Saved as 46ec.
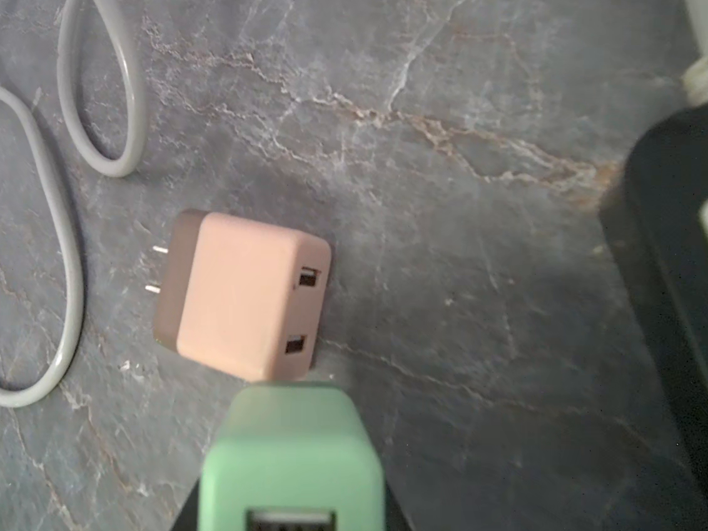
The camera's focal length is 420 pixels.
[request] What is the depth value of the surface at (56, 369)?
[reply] ~0.173 meters
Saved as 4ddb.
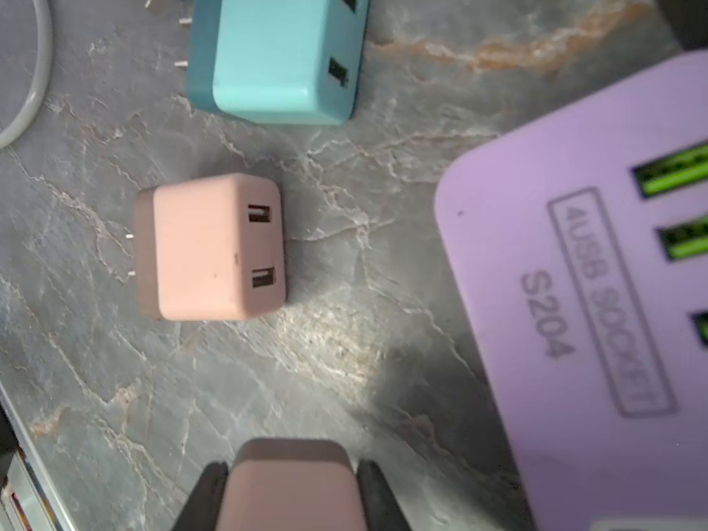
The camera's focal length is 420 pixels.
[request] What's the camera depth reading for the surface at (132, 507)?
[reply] ~0.180 meters
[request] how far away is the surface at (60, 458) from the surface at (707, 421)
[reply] ~0.258 meters
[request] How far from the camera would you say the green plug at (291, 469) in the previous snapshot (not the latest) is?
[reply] ~0.058 meters
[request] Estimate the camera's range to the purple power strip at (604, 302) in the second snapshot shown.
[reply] ~0.075 meters
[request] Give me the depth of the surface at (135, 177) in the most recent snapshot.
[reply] ~0.168 meters
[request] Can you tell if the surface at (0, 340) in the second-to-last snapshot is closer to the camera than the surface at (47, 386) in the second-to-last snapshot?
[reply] no
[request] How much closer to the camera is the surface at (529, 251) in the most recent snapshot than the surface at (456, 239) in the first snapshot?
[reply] 0.039 meters
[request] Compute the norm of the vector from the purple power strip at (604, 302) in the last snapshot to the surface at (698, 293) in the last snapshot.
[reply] ~0.011 meters
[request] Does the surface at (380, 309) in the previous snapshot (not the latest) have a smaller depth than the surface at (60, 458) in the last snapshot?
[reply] yes
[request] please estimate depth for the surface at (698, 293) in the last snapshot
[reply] ~0.071 meters
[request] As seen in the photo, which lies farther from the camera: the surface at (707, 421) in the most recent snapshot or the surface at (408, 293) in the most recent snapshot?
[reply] the surface at (408, 293) in the most recent snapshot
